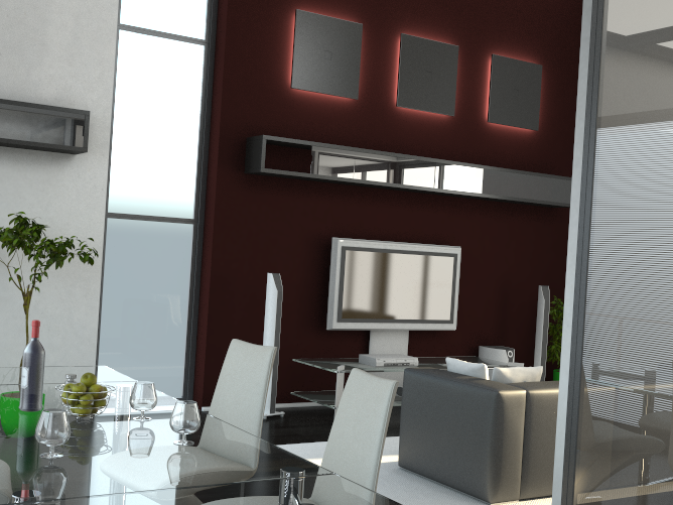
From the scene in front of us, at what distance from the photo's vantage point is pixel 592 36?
11.6 ft

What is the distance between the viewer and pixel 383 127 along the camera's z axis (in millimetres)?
8221

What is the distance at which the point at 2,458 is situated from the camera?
2.57 m

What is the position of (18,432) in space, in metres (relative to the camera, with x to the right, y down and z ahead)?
(-1.02, 0.58, 2.90)

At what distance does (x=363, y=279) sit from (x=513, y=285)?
198 centimetres

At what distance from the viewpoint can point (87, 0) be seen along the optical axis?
678cm

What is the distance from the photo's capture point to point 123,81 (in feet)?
23.5

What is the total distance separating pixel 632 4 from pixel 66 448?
8.41 ft

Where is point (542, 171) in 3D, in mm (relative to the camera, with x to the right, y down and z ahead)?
(2153, -842, 9278)

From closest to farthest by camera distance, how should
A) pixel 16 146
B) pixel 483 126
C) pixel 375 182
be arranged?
pixel 16 146, pixel 375 182, pixel 483 126

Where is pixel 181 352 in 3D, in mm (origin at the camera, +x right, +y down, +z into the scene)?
(-1291, 834, 7504)

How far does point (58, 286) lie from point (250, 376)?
3418 mm

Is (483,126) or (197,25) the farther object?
(483,126)

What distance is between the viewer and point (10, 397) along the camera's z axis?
138 inches

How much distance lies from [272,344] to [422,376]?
6.53 ft

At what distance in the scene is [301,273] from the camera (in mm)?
7828

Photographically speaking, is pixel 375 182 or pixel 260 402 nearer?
pixel 260 402

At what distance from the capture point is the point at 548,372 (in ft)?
30.9

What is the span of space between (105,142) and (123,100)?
1.55 ft

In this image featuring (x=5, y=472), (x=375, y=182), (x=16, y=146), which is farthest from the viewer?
(x=375, y=182)

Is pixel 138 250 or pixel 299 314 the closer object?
pixel 138 250

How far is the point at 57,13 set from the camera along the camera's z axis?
6.67m

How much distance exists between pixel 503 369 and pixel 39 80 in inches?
156
